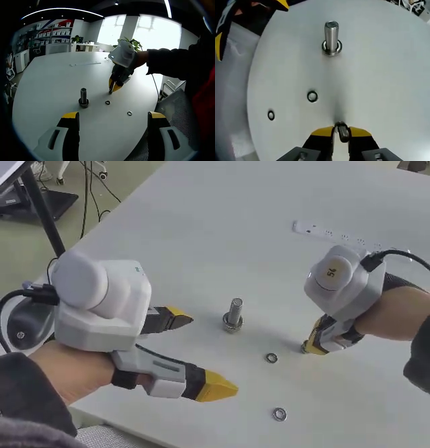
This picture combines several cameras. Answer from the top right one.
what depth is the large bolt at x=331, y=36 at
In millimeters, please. 118 millimeters.
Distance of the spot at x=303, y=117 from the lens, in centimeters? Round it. 14 centimeters.
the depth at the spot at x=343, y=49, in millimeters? 166 millimeters.
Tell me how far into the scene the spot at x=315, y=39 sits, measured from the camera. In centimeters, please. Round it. 18 centimeters.
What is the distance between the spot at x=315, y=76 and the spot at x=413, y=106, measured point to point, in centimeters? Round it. 22 centimeters.
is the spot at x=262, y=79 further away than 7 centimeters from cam Yes.
